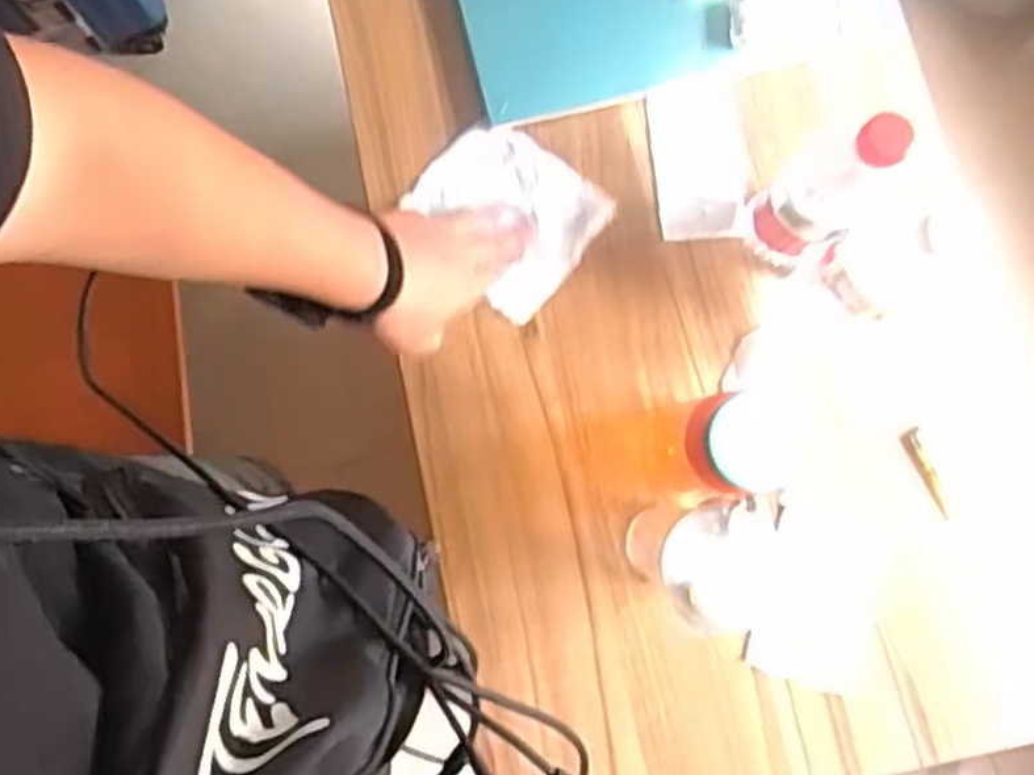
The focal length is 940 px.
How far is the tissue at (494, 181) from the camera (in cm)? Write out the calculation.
Endpoints: (431, 161), (571, 274)
Physical size ≈ 14.9 cm
Apparent size = √((571 - 431)² + (274 - 161)²) = 180 px
Depth = focal length · physical size / apparent size = 940 · 14.9 / 180 = 77.8 cm
